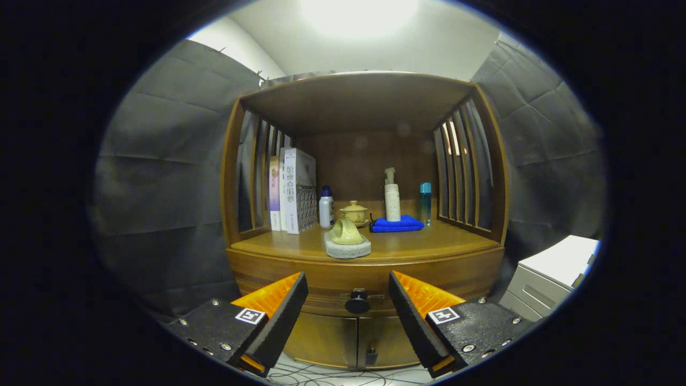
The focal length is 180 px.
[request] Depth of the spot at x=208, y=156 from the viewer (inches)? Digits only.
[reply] 27.1
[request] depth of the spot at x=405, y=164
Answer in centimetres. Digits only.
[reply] 57.5
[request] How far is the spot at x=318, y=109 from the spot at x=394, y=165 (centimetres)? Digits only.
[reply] 32.8
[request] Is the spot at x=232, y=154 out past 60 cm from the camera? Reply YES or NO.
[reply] NO.
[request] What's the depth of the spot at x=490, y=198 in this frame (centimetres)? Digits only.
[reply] 27.8
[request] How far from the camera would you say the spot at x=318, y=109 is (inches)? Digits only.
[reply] 15.6
